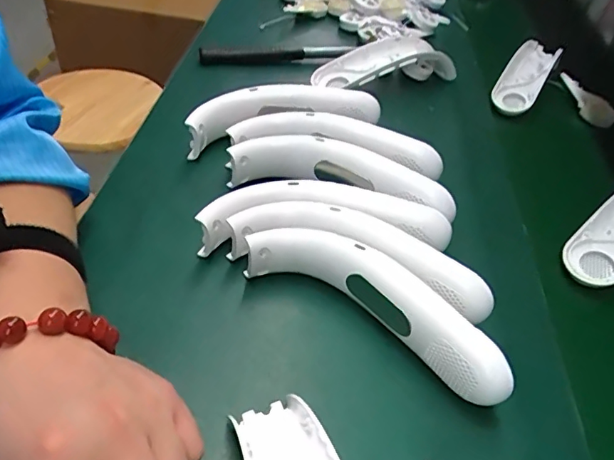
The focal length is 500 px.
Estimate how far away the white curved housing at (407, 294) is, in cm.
35.9
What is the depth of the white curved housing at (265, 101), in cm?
50.6
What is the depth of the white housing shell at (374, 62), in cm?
62.0
